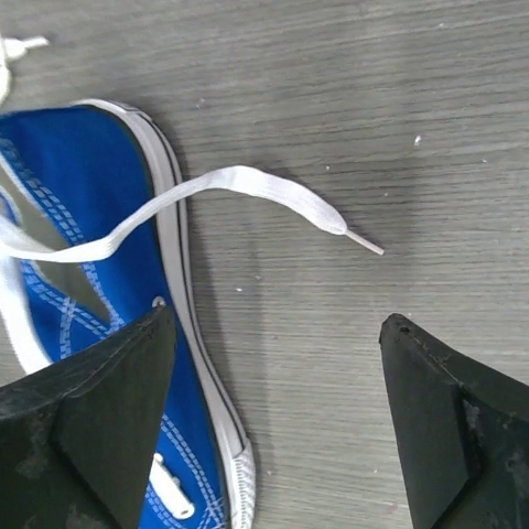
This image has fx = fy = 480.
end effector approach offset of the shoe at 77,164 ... 0.05m
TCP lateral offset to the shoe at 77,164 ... Left 0.07m
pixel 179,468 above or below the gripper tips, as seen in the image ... Below
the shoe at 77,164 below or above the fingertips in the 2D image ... Above
